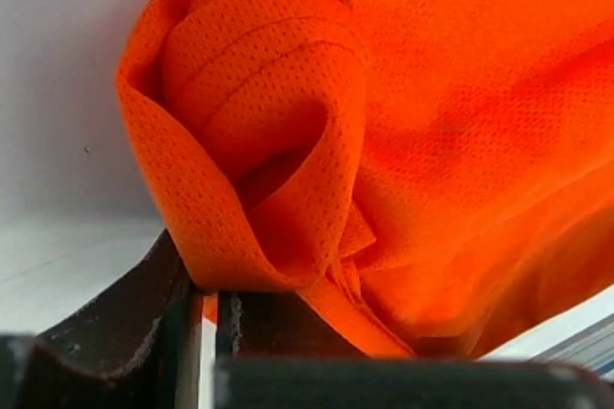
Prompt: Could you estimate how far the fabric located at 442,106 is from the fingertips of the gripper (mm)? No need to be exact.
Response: 56 mm

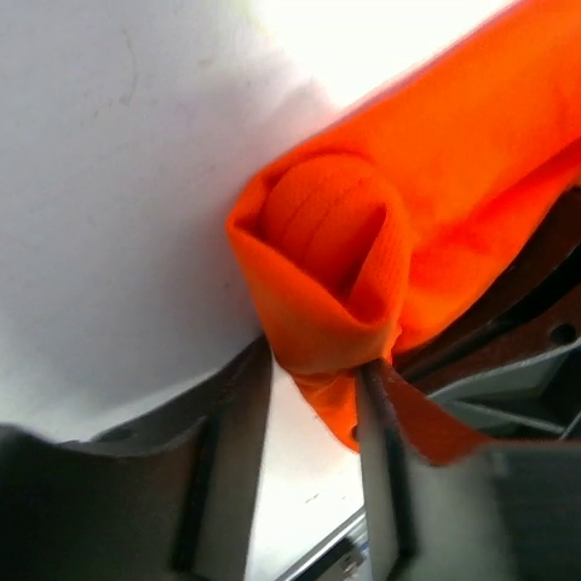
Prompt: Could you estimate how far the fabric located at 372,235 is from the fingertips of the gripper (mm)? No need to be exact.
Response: 51 mm

